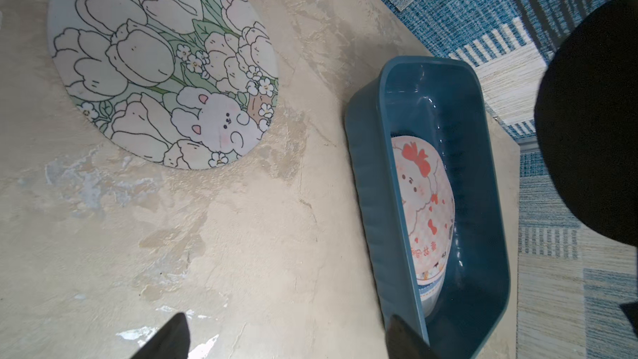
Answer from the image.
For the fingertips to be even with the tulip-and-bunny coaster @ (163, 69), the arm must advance 5.9 inches.
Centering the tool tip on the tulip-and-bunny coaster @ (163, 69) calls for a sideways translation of 4.1 inches left.
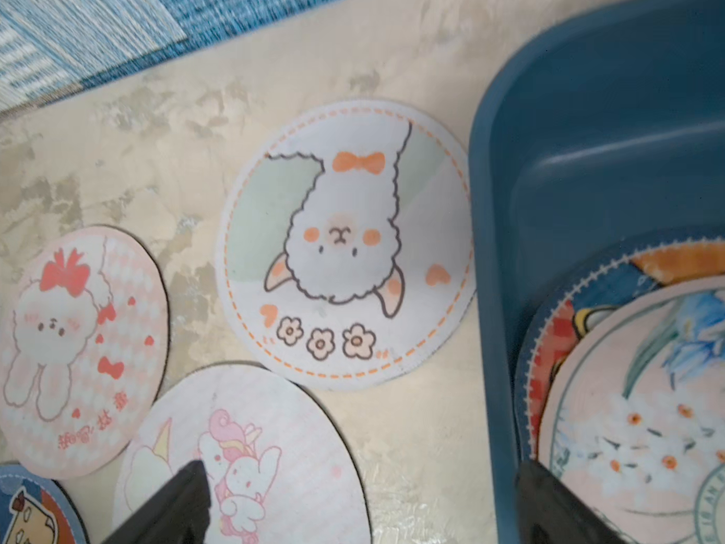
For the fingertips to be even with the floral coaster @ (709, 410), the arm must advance 2.0 inches.
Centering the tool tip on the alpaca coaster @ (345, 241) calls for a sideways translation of 0.5 inches left.
